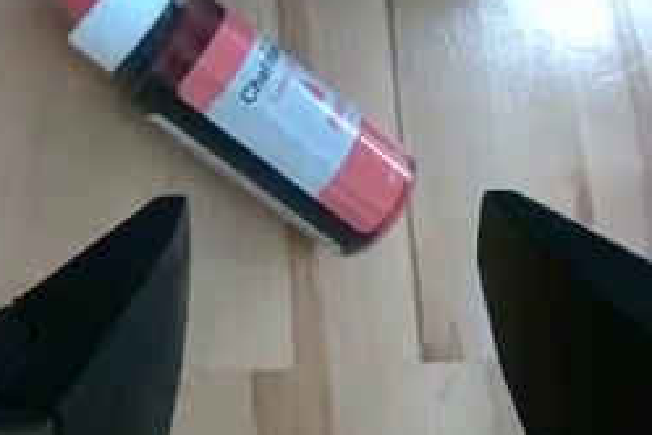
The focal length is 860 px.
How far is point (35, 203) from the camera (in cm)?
20.7
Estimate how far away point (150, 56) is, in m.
0.206
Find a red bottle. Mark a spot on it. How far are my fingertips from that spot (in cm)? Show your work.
Where the fingertips would meet: at (357, 243), depth ≈ 10.9 cm
Red bottle: at (221, 87), depth ≈ 20.7 cm
Ahead = object depth - fingertip depth = 20.7 - 10.9 = 9.8 cm
Right of the fingertips ≈ -2.4 cm
Down from the fingertips ≈ -2.1 cm
Straight-line distance = √(ahead² + right² + down²) = √(9.8² + (-2.4)² + (-2.1)²) = 10.3 cm
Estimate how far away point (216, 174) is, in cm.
23.5
